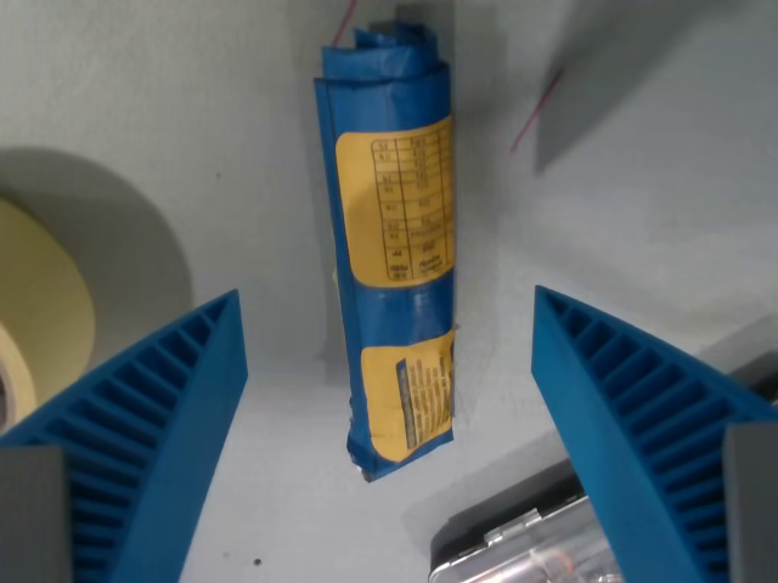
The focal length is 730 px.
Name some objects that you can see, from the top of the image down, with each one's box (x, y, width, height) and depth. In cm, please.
1. blue rolled wrapper: [315, 23, 140, 457], 20.1 cm
2. yellow tape roll: [0, 199, 95, 229], 23.5 cm
3. clear plastic case: [429, 497, 195, 86], 29.5 cm

